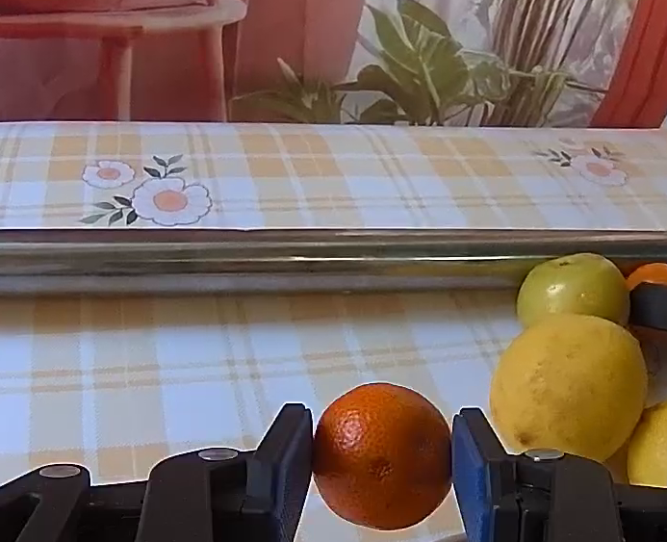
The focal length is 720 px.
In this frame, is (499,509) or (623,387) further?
(623,387)

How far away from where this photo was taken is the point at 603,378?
22.9 centimetres

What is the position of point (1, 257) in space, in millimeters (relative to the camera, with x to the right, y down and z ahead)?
(-129, -5, 260)

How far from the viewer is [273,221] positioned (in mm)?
342

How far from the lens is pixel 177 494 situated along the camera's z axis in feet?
0.30

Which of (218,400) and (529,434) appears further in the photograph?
(218,400)

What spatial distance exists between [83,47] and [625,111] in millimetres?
579

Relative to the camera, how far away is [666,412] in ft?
0.76

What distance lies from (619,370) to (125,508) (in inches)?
7.35

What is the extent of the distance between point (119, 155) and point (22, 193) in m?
0.06

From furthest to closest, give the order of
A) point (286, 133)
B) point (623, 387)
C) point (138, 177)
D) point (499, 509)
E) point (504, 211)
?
point (286, 133) > point (504, 211) > point (138, 177) > point (623, 387) > point (499, 509)

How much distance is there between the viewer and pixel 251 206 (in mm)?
350

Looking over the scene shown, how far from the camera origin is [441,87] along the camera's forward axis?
0.72 meters

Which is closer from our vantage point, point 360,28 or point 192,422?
point 192,422

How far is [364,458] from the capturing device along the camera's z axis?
0.454ft

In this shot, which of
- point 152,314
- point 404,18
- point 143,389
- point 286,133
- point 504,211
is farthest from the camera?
point 404,18

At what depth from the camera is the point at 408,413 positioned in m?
0.14

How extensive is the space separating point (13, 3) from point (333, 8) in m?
0.30

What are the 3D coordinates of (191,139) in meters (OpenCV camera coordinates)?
(-0.079, -0.072, 0.390)

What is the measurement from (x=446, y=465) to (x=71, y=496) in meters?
0.08

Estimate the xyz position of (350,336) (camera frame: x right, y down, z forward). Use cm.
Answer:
(0.7, 2.6, 29.1)

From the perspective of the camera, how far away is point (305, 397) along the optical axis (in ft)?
0.87

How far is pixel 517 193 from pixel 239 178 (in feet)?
0.51
